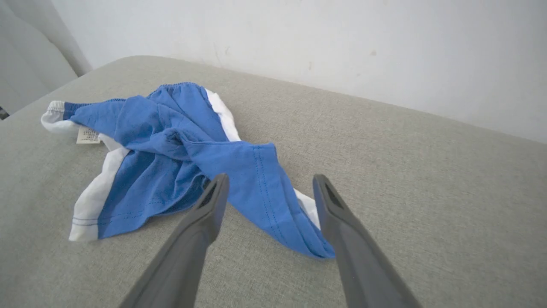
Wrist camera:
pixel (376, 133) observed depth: 11.3 in
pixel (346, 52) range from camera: 16.8 in
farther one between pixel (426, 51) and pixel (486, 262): pixel (426, 51)
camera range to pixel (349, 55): 16.8 in
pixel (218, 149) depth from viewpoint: 8.1 in
